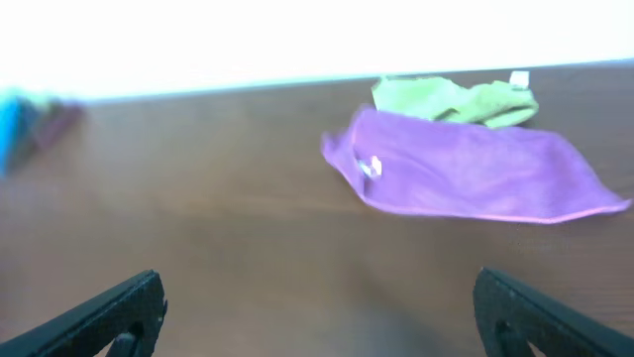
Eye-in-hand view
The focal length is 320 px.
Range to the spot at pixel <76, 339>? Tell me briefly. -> Roughly 62 millimeters.
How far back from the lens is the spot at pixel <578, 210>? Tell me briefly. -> 299 millimeters or so.
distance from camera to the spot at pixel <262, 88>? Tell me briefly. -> Around 615 millimeters.
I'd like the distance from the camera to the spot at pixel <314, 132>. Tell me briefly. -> It's roughly 473 millimeters from the lens.
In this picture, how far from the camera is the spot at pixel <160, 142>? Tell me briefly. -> Estimated at 517 millimeters.
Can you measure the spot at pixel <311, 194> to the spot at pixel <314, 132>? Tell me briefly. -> Roughly 131 millimeters.
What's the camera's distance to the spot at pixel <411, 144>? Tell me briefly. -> 373 millimeters or so.
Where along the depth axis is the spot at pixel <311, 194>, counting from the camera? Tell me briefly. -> About 375 millimeters from the camera.
